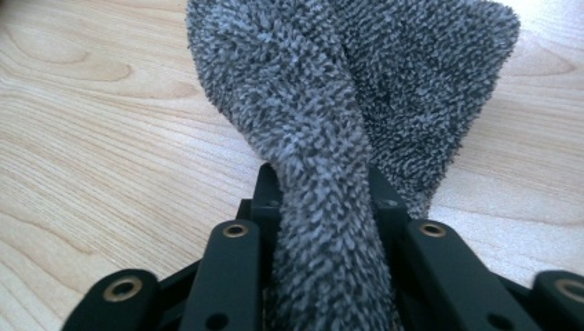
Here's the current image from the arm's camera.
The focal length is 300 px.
**What's the 3D distance the cloth at pixel [415, 83] to the spot at pixel [533, 202]?
Options: 6.5 centimeters | 12.1 centimeters**
6.5 centimeters

**Which sits closer to the camera, the spot at pixel [26, 37] or the spot at pixel [533, 202], in this frame?
Options: the spot at pixel [26, 37] | the spot at pixel [533, 202]**
the spot at pixel [533, 202]

**Which is nearer in depth, the spot at pixel [470, 175] or the cloth at pixel [415, 83]?
Options: the cloth at pixel [415, 83] | the spot at pixel [470, 175]**
the cloth at pixel [415, 83]

**Could you figure out which of the spot at pixel [577, 175] and the spot at pixel [317, 268] is farther away?
Options: the spot at pixel [577, 175] | the spot at pixel [317, 268]**
the spot at pixel [577, 175]

**Distance, the spot at pixel [26, 37] to the spot at pixel [317, 268]?
Options: 58.9 centimeters | 27.5 centimeters | 6.0 centimeters | 12.8 centimeters**
27.5 centimeters

**The spot at pixel [489, 123] is how far from the camera?
Options: 3.0 centimeters | 4.8 centimeters | 7.7 centimeters | 12.4 centimeters**
12.4 centimeters

